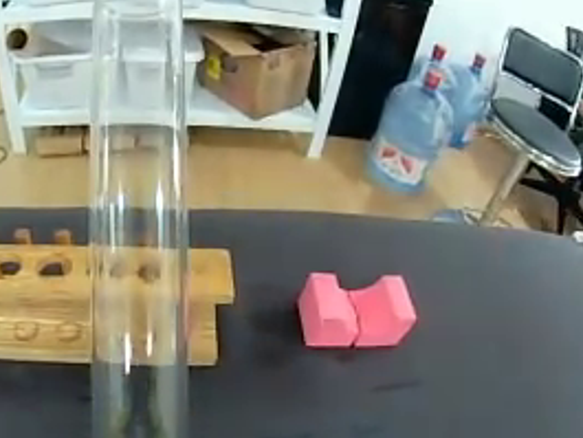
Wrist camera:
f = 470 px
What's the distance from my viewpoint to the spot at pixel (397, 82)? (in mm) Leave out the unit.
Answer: 1838
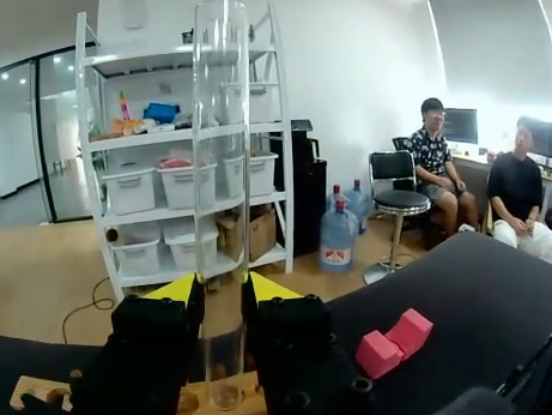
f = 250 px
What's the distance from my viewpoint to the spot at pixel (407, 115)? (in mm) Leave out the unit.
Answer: 2344
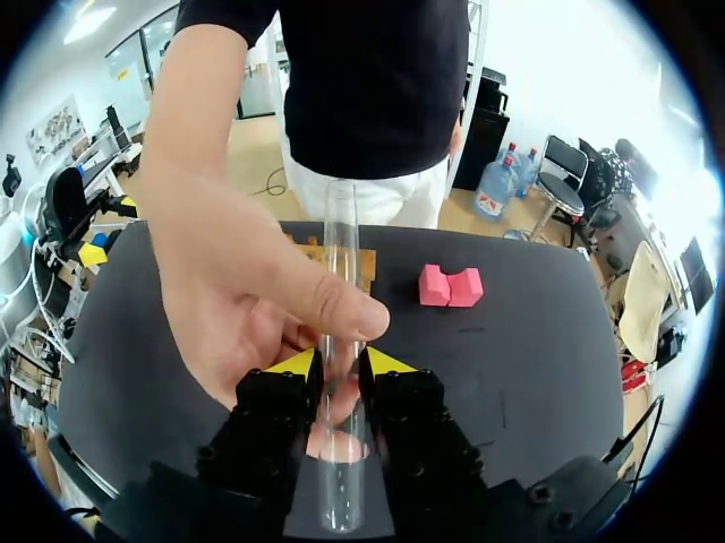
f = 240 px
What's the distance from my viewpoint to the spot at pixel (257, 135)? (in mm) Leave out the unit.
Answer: 2335
